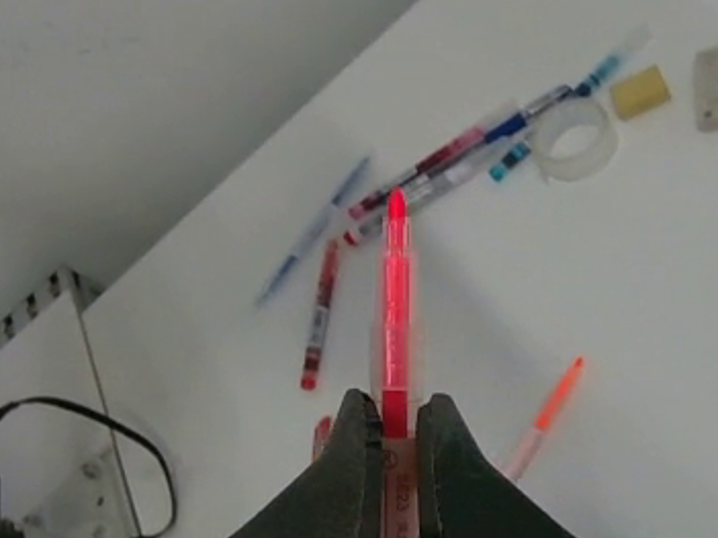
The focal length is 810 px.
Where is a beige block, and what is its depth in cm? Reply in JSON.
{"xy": [641, 95], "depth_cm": 48.9}
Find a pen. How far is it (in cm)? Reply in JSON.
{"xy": [397, 314], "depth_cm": 14.5}
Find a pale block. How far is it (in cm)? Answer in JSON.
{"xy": [714, 82], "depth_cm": 46.5}
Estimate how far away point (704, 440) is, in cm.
37.9
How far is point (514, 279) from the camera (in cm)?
48.2
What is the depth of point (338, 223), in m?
0.584
